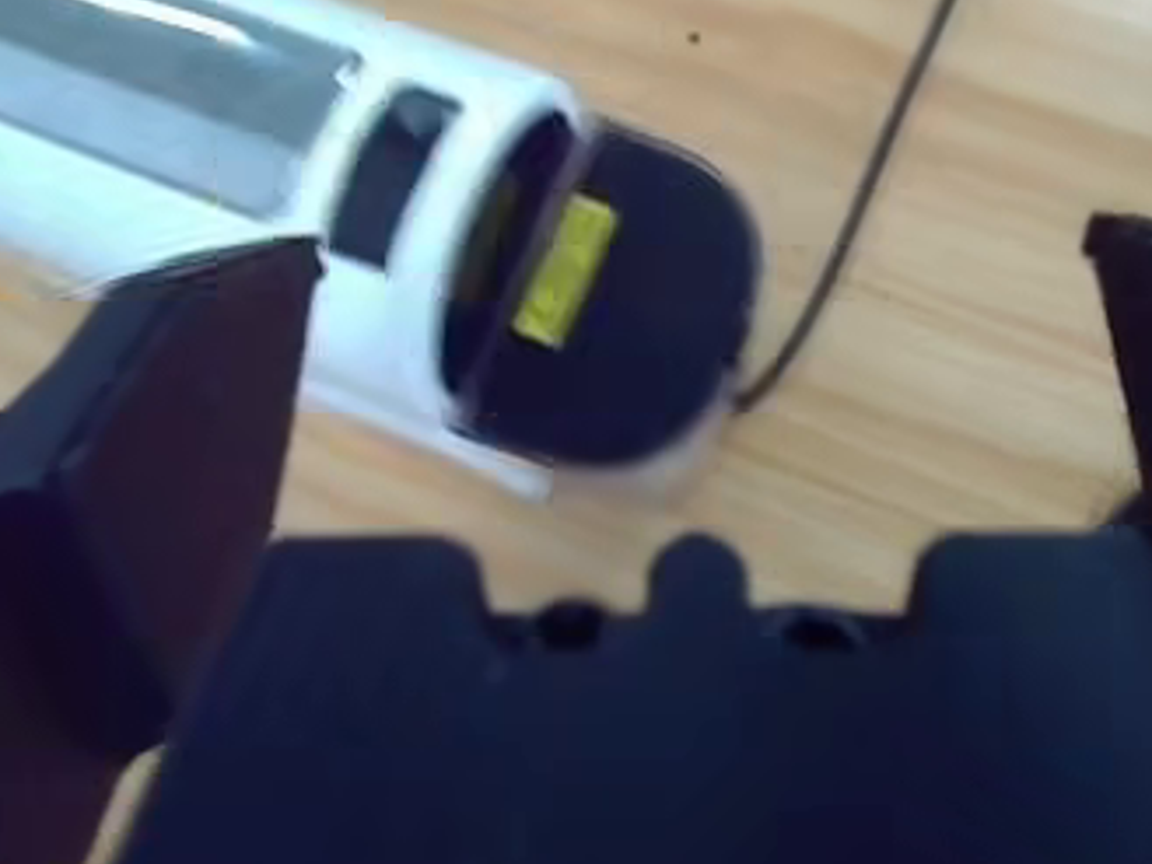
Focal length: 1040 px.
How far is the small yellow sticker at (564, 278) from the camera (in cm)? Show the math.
Physical size ≈ 4.6 cm
Opposite edges: (534, 340), (601, 202)
Size in pixels = sqrt((601 - 534)^2 + (340 - 202)^2) = 153 px
Distance from the camera = focal length * physical size / size in pixels = 1040 * 4.6 / 153 = 31.3 cm
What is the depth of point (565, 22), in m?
0.524
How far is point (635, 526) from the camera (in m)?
0.447
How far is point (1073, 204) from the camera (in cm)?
48.5
